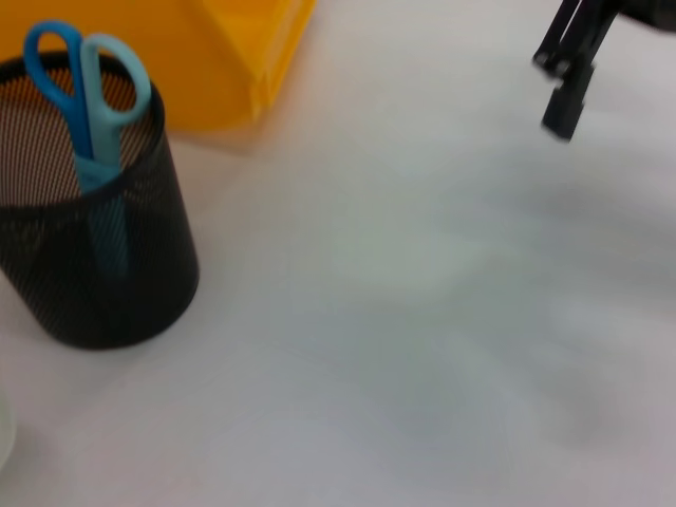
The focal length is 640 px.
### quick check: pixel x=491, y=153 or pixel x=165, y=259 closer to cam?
pixel x=165, y=259

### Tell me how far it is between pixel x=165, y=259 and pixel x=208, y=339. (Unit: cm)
around 4.5 centimetres

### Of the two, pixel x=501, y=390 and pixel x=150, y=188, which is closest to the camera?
pixel x=150, y=188

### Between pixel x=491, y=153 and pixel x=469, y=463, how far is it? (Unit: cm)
around 18.1 centimetres

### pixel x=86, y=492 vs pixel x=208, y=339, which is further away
pixel x=208, y=339

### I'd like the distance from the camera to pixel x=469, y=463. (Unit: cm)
around 26.7 centimetres

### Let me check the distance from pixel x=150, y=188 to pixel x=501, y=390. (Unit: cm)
around 17.2 centimetres

